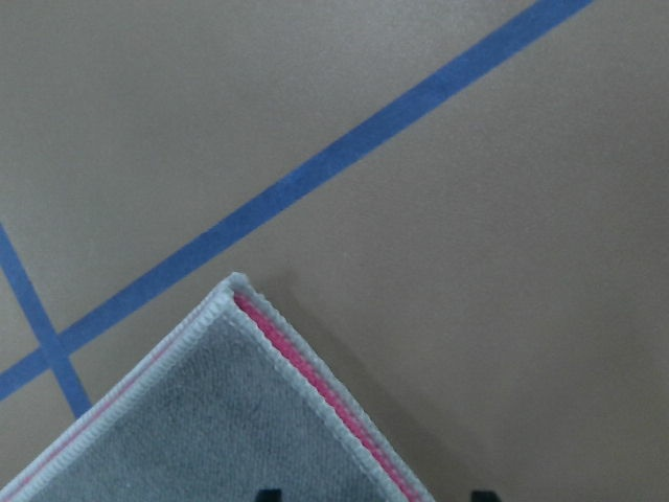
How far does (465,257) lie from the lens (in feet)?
0.521

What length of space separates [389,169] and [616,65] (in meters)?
0.076

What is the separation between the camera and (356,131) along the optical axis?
0.549 ft

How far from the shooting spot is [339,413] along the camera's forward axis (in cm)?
16.8

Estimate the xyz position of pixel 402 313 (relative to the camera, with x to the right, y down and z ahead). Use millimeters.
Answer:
(23, 22, 164)

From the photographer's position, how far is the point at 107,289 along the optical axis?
0.194m

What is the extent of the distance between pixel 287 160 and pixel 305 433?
97 millimetres

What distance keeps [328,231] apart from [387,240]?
2.1cm

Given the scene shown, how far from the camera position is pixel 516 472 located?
0.510ft

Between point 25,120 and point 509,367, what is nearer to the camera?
point 509,367

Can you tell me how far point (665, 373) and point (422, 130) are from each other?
0.347ft

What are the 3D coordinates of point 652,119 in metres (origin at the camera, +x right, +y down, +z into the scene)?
(0.096, -0.039, 0.144)

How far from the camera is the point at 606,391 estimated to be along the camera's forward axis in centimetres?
14.9

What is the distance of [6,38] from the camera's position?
0.206m

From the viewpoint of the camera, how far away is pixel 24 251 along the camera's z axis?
205 millimetres

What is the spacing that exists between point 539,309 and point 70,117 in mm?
194

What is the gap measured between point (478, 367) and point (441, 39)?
0.109 meters

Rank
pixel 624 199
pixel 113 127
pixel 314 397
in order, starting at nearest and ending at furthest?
pixel 624 199
pixel 314 397
pixel 113 127

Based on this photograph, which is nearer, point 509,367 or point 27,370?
point 509,367

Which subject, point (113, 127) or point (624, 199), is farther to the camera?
point (113, 127)

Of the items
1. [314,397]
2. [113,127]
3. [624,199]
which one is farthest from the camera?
[113,127]

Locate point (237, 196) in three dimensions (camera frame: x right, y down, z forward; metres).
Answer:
(-0.036, -0.020, 0.179)

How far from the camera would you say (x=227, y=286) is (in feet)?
0.575
